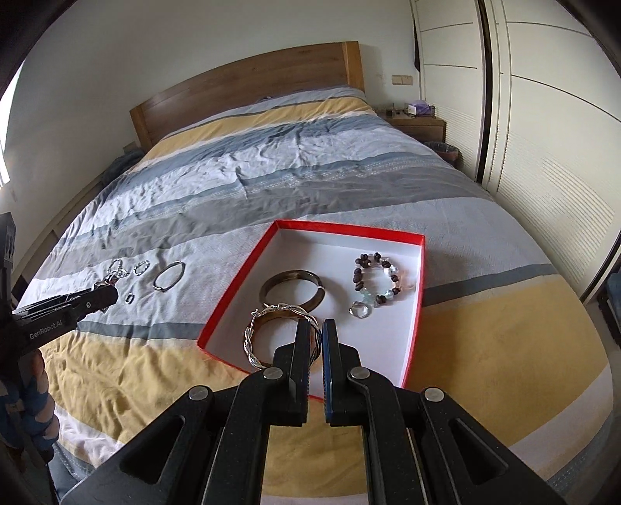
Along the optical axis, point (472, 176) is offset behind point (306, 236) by 83.1 cm.
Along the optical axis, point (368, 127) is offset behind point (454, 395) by 64.8 cm.
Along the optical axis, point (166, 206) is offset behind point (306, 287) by 28.9 cm.
